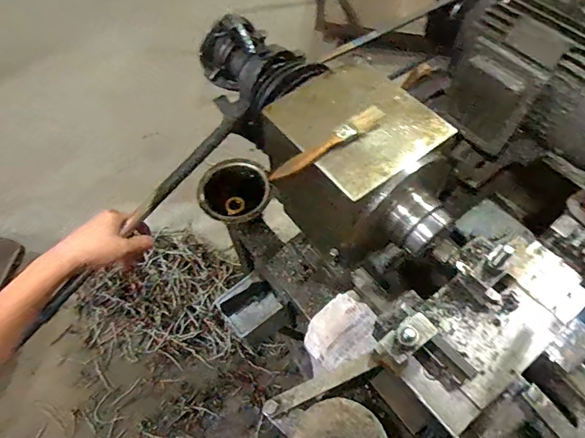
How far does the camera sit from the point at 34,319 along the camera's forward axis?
0.48m

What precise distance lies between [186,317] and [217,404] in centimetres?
29.0

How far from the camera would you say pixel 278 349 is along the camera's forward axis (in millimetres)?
1366

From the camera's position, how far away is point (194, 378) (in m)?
1.34

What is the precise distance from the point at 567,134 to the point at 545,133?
34 millimetres

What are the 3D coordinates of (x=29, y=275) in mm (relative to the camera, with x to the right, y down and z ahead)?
(-288, 62, 466)

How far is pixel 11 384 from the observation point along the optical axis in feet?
4.46

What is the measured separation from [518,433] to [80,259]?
0.54 meters

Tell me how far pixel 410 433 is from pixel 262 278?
1.239ft

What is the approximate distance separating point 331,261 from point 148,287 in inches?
38.53

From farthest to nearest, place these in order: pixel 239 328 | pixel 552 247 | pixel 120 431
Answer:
pixel 120 431
pixel 239 328
pixel 552 247

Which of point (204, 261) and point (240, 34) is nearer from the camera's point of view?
point (240, 34)

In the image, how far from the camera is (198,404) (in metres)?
1.30

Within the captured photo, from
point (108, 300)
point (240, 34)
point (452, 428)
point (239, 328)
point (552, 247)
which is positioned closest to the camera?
point (452, 428)

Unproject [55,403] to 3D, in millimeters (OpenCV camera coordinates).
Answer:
(-749, 585, 1341)

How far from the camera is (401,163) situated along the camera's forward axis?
1.541 ft

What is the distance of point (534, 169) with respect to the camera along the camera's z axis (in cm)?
124.3

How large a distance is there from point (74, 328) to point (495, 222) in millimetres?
1383

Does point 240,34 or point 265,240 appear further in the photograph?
point 265,240

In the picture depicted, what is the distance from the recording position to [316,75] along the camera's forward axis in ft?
1.82

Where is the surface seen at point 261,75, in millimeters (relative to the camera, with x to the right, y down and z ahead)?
(-44, -202, 599)

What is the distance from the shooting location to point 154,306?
1.40 m

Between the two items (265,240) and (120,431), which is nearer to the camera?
(265,240)
